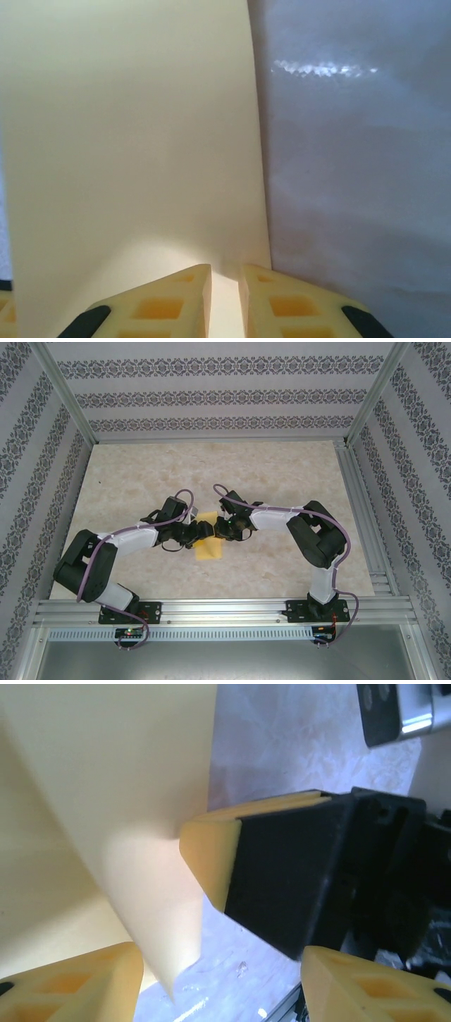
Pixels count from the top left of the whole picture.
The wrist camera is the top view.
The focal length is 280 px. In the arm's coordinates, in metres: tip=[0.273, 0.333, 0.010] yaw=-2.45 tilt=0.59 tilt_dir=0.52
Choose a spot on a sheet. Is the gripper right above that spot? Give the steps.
Sheet: at (134, 141)
Going straight down, the gripper lands at: (227, 276)
Gap right in the image ≈ -0.029 m
Gap up in the image ≈ 0.045 m
Image right, in the arm's axes = (cos(yaw), sin(yaw)) = (cos(-2.45), sin(-2.45)) = (-0.770, -0.638)
Image up, in the arm's axes = (-sin(yaw), cos(yaw)) = (0.638, -0.770)
Move = gap right × image right + gap up × image up = -0.029 × (-0.770, -0.638) + 0.045 × (0.638, -0.770) = (0.051, -0.016) m
Target = tip + move = (0.273, 0.333) + (0.051, -0.016) = (0.324, 0.317) m
Distance to move = √(0.051² + (-0.016)²) = 0.053 m
Lined up (within 0.02 m)? 0.053 ≥ 0.02, so no
